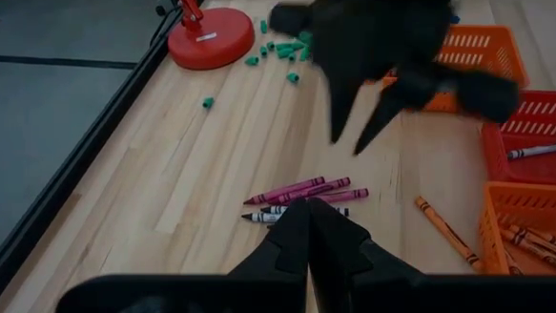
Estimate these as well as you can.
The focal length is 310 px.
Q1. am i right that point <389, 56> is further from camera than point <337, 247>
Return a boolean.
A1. true

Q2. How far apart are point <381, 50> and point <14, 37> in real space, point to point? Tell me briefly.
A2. Point <14, 37> lies at a distance from point <381, 50> of about 132.0 in.

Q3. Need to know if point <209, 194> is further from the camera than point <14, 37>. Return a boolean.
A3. false

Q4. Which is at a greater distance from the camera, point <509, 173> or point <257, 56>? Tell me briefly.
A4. Measured from the camera, the farther of point <509, 173> and point <257, 56> is point <257, 56>.

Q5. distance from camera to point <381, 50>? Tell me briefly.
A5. The distance between the lens and point <381, 50> is 6.8 in.

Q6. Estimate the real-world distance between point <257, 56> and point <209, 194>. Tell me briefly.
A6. The direct distance between point <257, 56> and point <209, 194> works out to 10.0 in.

